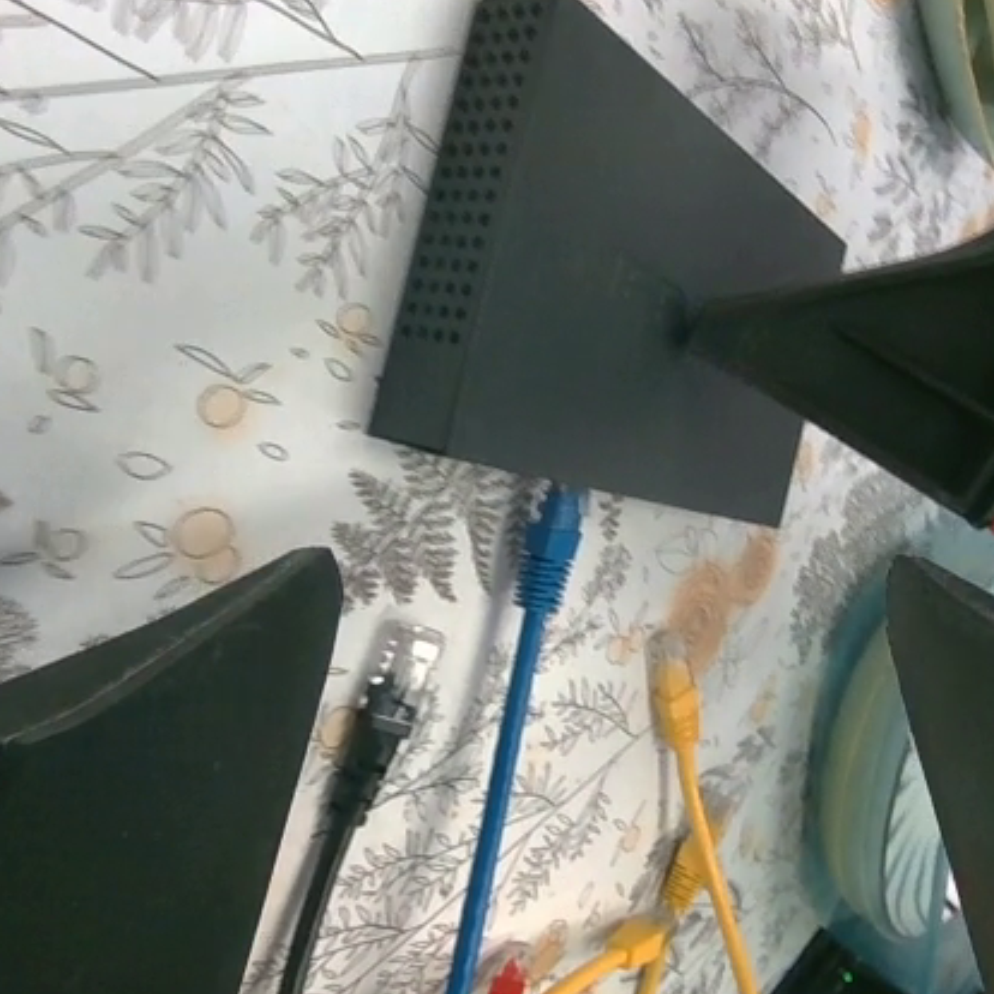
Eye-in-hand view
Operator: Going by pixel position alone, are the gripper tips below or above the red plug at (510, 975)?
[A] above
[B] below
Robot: [A] above
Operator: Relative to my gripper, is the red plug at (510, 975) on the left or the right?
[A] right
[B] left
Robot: [B] left
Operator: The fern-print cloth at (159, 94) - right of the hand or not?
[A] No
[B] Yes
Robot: [A] No
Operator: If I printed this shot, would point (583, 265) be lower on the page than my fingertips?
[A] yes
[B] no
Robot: [B] no
